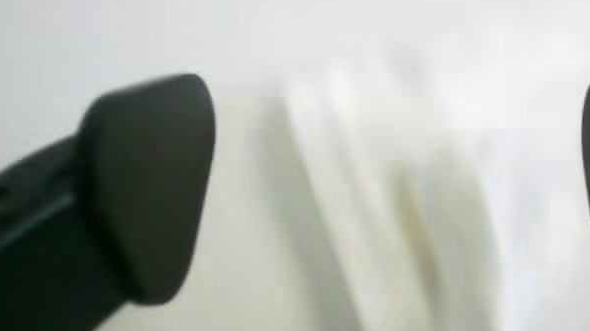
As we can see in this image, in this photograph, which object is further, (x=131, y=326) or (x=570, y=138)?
(x=131, y=326)

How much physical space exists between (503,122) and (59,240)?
0.363ft

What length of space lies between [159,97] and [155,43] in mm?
118

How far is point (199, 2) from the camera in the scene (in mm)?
197

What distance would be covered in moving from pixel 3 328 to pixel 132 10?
0.523 feet

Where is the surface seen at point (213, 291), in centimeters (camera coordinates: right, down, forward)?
(-2.5, 4.1, 18.8)

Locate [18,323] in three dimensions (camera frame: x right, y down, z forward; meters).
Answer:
(-0.031, 0.018, 0.072)

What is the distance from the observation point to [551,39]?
0.467 ft

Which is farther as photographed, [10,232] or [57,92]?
[57,92]

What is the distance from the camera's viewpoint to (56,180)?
7.8 cm

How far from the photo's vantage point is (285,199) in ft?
0.59

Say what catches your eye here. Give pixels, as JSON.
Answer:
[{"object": "T-shirt", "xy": [461, 255]}]

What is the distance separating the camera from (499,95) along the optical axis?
0.473 feet

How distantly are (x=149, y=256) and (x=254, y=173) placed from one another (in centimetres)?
9.7

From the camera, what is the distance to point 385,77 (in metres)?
0.15

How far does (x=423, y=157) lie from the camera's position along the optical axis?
5.71 inches

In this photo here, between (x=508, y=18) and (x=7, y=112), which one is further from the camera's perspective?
(x=7, y=112)

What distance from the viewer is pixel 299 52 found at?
17.9cm
